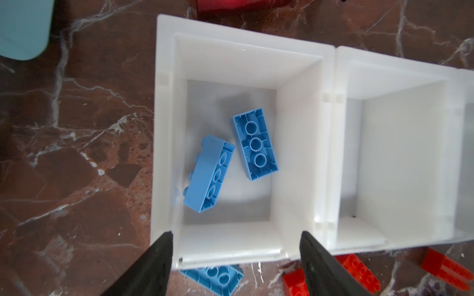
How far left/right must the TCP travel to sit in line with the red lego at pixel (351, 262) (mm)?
Relative to the jaws, the side-to-side position of the red lego at pixel (351, 262) is 142 millimeters to the right.
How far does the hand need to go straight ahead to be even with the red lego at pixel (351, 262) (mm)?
In the pointing direction, the distance still to close between the jaws and the red lego at pixel (351, 262) is 59 millimeters.
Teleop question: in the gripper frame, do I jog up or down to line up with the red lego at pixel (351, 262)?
For pointing at the red lego at pixel (351, 262), the required vertical shift in the tool frame is down.
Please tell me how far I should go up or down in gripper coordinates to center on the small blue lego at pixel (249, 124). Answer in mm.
The TCP, moving up or down in the gripper's frame to center on the small blue lego at pixel (249, 124), needs to go 31 millimeters up.
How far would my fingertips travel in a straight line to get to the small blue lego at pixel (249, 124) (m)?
The gap from the gripper tips to the small blue lego at pixel (249, 124) is around 0.104 meters.
